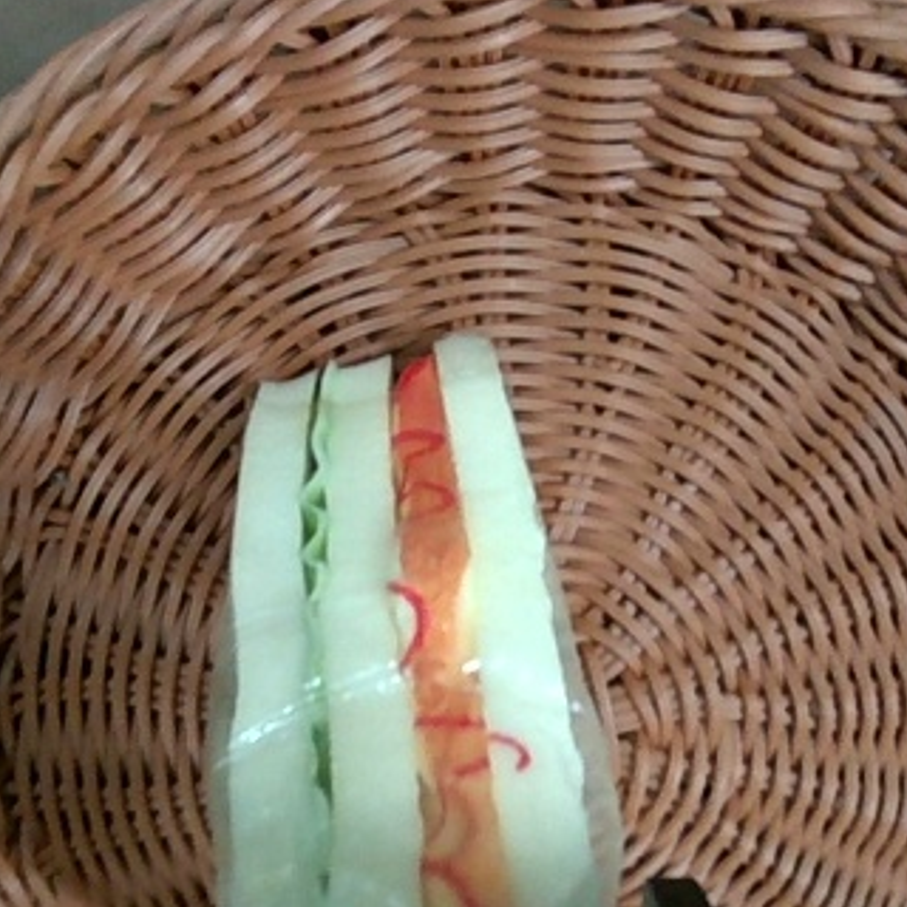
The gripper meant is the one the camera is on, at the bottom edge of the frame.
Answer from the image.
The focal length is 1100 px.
Estimate the vertical offset, in the gripper's own frame, from the end-effector axis to the basket at (x=851, y=415).
(A) 0.067 meters down
(B) 0.067 meters up

B

Estimate the vertical offset, in the gripper's own frame, from the end-effector axis to the sandwich at (x=406, y=783).
(A) 0.022 meters down
(B) 0.022 meters up

B

Which direction and how far sideways to align the fingertips with the sandwich at (x=406, y=783)?

0.012 meters right.

left or right of the gripper, the basket at (x=851, y=415)?
(A) left
(B) right

B

